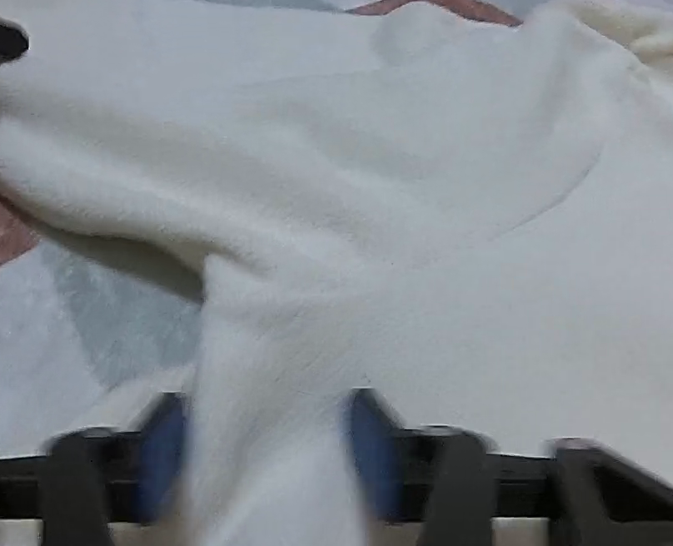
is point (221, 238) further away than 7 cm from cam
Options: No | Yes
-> Yes
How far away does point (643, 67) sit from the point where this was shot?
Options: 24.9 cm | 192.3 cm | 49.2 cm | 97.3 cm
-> 24.9 cm
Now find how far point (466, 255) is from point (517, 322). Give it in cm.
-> 2.6 cm
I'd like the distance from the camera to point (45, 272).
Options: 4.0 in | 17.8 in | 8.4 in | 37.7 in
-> 8.4 in
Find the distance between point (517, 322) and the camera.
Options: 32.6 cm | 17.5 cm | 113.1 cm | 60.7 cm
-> 17.5 cm
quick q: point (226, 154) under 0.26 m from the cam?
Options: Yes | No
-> Yes
